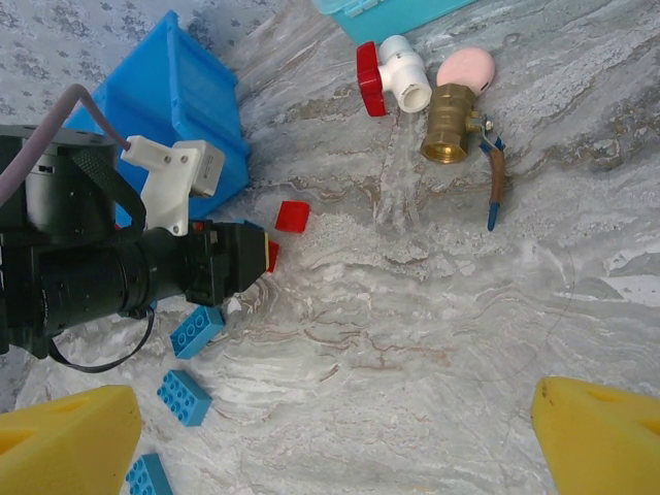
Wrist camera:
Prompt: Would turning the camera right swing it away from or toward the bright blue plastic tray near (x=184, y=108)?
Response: Away from.

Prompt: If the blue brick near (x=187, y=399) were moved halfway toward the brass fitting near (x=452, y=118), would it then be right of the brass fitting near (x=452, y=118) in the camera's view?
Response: No.

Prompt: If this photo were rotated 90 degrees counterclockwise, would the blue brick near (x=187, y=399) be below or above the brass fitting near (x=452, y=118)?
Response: Below.

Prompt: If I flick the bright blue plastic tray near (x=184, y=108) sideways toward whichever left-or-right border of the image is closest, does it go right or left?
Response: Left.

